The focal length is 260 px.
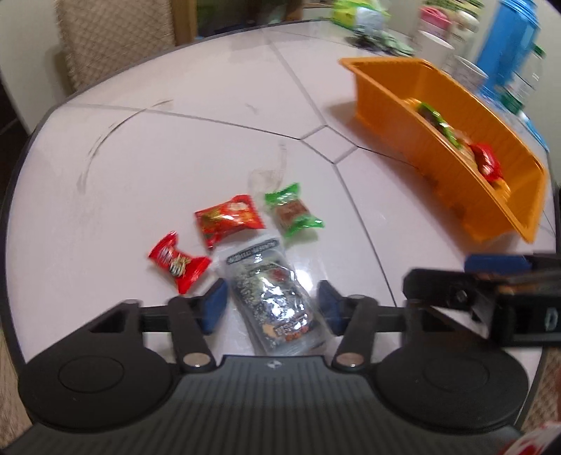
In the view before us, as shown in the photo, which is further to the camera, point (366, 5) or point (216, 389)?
point (366, 5)

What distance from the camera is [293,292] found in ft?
0.48

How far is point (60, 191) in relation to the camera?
8.17 inches

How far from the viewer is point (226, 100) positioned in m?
0.29

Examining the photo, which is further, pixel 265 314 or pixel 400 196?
pixel 400 196

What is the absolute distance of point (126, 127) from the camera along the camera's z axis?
26.1cm

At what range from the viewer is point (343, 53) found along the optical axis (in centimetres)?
42.6

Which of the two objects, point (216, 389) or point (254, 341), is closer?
point (216, 389)

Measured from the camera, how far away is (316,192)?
228mm

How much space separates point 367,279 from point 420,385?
0.15 m

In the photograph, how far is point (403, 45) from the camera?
0.47m

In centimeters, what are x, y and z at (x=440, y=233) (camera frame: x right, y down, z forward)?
(16.1, 1.2, 21.6)

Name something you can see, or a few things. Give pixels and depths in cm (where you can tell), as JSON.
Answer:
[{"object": "small red candy", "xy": [178, 263], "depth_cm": 16.5}, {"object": "green-ended candy", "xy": [292, 213], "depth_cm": 19.5}, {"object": "silver foil snack packet", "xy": [274, 298], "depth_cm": 14.5}, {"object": "larger red packet", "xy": [228, 218], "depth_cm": 18.3}, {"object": "blue bottle", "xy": [508, 38]}]

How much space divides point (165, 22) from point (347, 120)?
932 millimetres

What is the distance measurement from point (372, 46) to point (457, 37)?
0.783ft

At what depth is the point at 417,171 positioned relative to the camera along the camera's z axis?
10.10 inches

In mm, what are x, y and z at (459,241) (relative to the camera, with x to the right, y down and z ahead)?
(185, 20, 213)

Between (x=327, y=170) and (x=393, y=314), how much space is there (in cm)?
17.8
